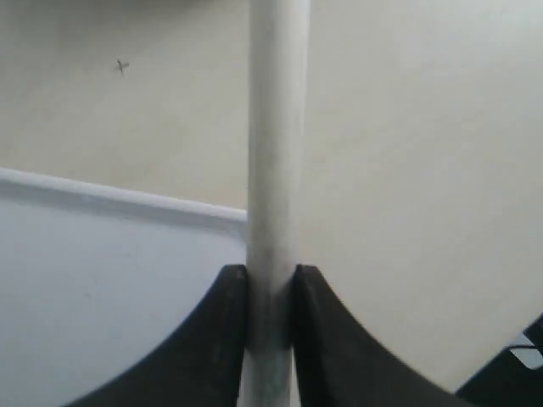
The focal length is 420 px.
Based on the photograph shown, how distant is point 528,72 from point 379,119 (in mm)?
115

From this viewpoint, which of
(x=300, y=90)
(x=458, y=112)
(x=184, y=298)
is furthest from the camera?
(x=458, y=112)

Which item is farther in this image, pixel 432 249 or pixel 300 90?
pixel 432 249

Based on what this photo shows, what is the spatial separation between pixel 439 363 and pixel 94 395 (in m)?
0.303

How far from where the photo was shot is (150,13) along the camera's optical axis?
9.70 inches

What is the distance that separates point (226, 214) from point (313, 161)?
0.067 meters

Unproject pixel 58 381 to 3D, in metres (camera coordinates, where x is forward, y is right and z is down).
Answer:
(0.257, -0.129, 0.120)

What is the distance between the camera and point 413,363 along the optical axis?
0.988ft

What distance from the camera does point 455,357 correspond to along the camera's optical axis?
307mm

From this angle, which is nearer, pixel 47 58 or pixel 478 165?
pixel 47 58

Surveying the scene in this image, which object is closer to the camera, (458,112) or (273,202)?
(273,202)

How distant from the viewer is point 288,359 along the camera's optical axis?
4.11 inches

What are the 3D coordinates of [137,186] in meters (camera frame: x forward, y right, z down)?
(0.255, -0.081, 0.001)

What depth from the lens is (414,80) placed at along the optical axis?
11.08 inches

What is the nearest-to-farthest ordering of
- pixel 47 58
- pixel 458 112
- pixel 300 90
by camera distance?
1. pixel 300 90
2. pixel 47 58
3. pixel 458 112

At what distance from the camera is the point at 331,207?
28.0 centimetres

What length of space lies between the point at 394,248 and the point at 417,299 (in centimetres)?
4.1

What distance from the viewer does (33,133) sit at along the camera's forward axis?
24.2 cm

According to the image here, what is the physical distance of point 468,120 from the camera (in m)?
0.292

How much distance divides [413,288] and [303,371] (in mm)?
224

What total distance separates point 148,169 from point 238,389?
178 millimetres

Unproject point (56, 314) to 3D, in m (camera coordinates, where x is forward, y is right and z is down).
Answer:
(0.253, -0.128, 0.078)

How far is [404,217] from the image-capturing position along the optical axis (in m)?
0.290
